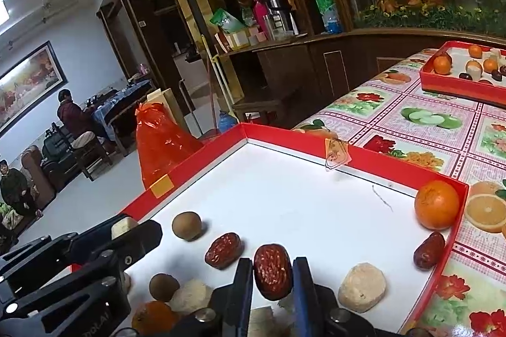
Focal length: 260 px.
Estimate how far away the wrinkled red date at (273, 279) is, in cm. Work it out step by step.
Actual span ≈ 2.7 cm
Endpoints: (269, 243), (276, 300)
Span in pixels = √((276 - 269)² + (300 - 243)²) = 57 px
Distance = focal length · actual span / span in pixels = 260 · 2.7 / 57 = 12.3 cm
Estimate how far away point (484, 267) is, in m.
0.129
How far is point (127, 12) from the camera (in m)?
2.504
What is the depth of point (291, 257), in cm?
18.0
